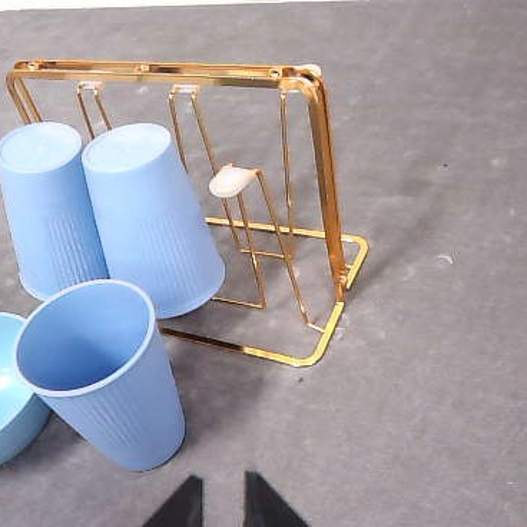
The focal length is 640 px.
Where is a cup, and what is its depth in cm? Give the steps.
Pixel: (89, 350)
Endpoints: (70, 286), (121, 465)
Size in pixels = √((121 − 70)² + (465 − 286)²) = 186 px
Physical size ≈ 11.7 cm
Depth = focal length × physical size ÷ size in pixels = 640 × 11.7 ÷ 186 = 40.3 cm
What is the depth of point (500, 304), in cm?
42.8
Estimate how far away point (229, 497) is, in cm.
38.9
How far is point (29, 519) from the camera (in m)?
0.41
